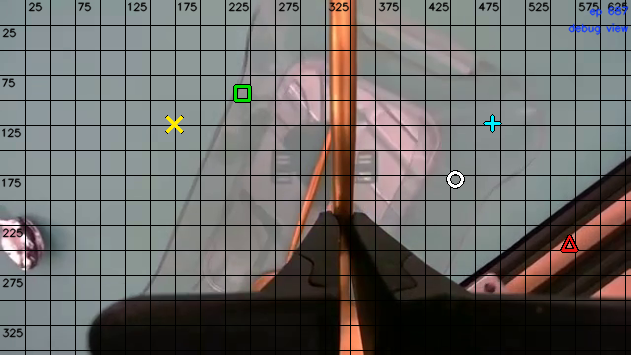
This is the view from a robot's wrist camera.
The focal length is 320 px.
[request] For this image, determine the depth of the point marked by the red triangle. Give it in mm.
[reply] 278
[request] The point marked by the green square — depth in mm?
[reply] 278
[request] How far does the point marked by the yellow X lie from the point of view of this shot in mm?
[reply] 282
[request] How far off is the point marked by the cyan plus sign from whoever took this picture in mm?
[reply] 277
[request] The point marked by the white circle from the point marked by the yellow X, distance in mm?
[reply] 253
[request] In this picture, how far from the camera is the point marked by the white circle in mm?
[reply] 283
